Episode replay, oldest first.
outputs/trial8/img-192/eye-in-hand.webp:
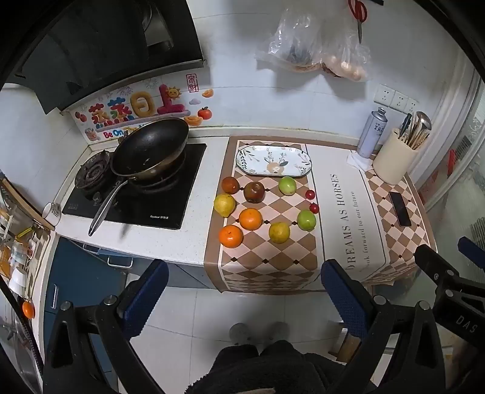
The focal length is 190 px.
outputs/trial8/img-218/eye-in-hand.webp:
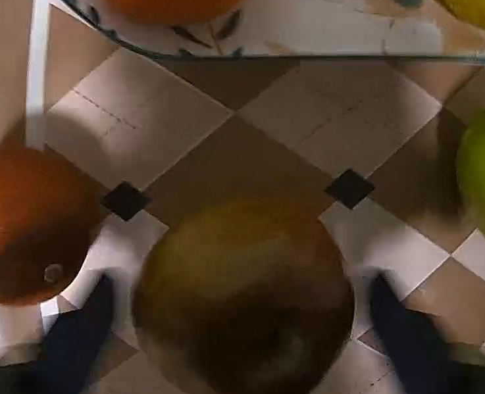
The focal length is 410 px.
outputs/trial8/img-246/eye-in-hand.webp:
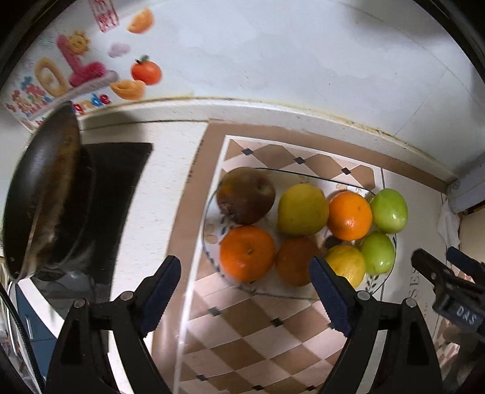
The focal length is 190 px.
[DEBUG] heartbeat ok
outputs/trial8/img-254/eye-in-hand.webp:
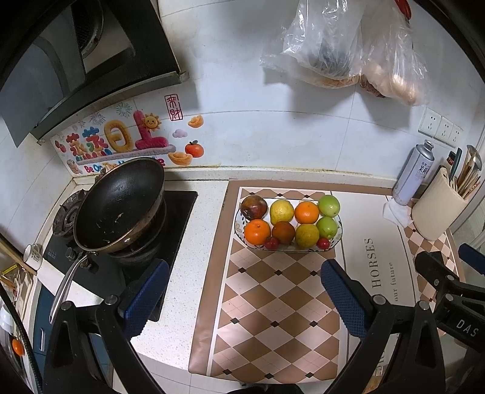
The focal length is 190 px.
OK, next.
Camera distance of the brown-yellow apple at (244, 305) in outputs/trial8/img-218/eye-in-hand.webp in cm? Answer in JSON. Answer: {"value_cm": 9.2}
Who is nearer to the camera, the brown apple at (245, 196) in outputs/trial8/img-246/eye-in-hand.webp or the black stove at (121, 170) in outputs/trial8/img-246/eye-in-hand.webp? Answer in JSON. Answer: {"value": "brown apple"}
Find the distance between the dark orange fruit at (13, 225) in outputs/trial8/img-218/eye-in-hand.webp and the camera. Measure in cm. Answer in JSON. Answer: {"value_cm": 10.4}
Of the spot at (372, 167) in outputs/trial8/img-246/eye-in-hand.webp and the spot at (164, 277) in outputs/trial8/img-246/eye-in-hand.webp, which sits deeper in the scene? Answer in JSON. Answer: {"value": "spot at (372, 167) in outputs/trial8/img-246/eye-in-hand.webp"}
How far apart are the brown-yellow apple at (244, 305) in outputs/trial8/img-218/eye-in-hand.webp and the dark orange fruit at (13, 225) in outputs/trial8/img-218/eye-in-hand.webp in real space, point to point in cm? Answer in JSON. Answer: {"value_cm": 7.0}
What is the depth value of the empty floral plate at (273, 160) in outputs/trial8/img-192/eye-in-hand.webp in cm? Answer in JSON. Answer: {"value_cm": 67.5}
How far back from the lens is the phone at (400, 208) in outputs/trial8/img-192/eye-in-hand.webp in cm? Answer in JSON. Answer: {"value_cm": 53.4}
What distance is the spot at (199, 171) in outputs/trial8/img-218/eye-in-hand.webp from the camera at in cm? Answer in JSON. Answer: {"value_cm": 14.6}
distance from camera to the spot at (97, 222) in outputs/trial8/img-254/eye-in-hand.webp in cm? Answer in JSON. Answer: {"value_cm": 42.7}
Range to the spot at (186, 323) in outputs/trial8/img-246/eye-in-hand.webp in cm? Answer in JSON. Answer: {"value_cm": 20.9}
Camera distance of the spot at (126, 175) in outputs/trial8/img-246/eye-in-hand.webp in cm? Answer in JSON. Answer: {"value_cm": 28.0}
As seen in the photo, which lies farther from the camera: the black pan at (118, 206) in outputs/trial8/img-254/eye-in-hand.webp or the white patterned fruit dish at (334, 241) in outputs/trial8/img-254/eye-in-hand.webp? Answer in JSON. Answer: {"value": "black pan"}
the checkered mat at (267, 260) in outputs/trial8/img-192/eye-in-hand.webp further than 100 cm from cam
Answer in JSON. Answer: {"value": false}
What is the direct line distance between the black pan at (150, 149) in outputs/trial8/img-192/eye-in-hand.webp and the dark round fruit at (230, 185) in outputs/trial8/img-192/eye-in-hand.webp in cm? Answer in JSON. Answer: {"value_cm": 38.3}
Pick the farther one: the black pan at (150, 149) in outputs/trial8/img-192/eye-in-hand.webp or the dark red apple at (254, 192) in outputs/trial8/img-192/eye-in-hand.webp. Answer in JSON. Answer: {"value": "black pan"}
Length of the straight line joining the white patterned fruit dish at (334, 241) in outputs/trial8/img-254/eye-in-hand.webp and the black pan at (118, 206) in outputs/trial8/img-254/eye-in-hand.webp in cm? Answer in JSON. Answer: {"value_cm": 61.9}
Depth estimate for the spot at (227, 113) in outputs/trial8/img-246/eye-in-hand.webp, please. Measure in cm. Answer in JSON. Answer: {"value_cm": 28.9}
